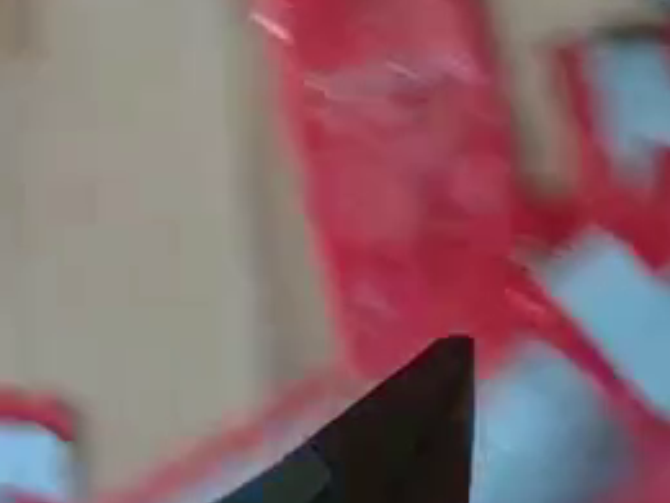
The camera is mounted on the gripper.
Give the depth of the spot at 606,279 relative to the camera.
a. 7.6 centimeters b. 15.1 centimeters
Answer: b
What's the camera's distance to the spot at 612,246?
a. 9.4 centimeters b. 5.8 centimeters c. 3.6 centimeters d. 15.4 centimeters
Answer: d
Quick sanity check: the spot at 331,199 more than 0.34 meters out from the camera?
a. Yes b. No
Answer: b
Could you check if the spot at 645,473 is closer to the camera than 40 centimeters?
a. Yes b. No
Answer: a
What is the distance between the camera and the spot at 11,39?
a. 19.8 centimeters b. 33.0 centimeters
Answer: a
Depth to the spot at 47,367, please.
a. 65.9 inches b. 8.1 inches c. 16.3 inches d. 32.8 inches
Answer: b
